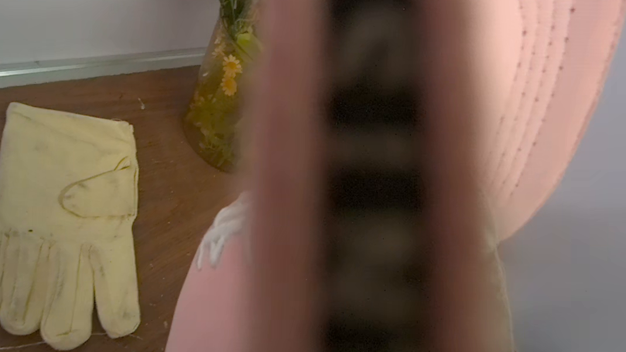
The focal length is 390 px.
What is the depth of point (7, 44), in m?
0.452
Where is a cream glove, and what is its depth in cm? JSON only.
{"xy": [54, 244], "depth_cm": 35.5}
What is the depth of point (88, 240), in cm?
37.4
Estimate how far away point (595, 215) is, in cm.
50.6
